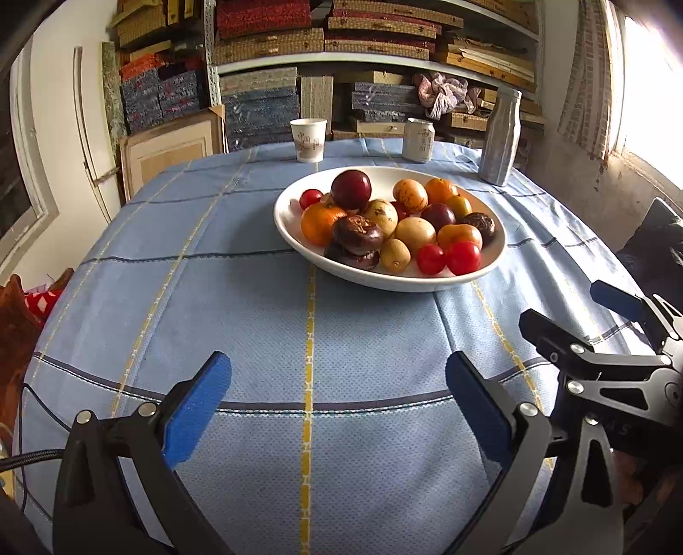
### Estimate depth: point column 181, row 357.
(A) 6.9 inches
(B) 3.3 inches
(A)

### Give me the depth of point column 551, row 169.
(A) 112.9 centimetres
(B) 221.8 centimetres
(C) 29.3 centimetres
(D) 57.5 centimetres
(A)

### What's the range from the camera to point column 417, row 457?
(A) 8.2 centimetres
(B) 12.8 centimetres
(B)

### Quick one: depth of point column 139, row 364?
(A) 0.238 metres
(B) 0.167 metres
(B)

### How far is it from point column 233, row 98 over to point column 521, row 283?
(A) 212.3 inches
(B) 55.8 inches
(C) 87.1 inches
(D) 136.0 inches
(B)

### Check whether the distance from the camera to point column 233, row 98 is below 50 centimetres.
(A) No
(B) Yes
(A)

